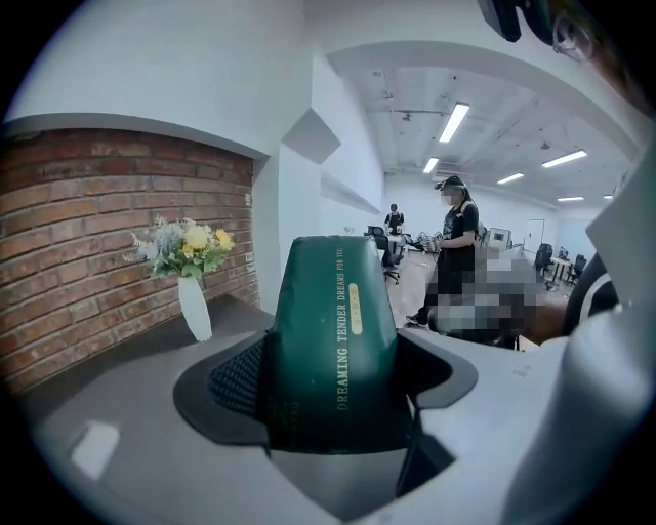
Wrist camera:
Operator: Tell me the distance between the camera and the surface at (310, 368).
A) 3.8 cm
B) 7.0 cm
Robot: B
Operator: Please identify which of the surface at (313, 259) and the surface at (310, 384) is nearest the camera.
A) the surface at (310, 384)
B) the surface at (313, 259)
Robot: A
Operator: Tell me the distance from the viewpoint to the surface at (380, 367).
A) 21.8 cm
B) 7.0 cm
C) 10.3 cm
D) 15.0 cm
Robot: B
Operator: For this image, is the surface at (414, 276) less than 400 cm away from the camera?
A) No
B) Yes
Robot: B
Operator: what is distance of the surface at (290, 276) to the camera
A) 10.9 cm
B) 23.8 cm
C) 51.8 cm
Robot: A
Operator: how far is it the surface at (313, 259) to the surface at (380, 367)
A) 16.6 cm
B) 8.2 cm
C) 33.3 cm
Robot: B
Operator: How far off is the surface at (328, 221) from whoever took this picture?
A) 159.9 cm
B) 75.0 cm
Robot: A
Operator: Distance of the surface at (310, 384) relative to the surface at (310, 368) in cm?
Robot: 0.8 cm.
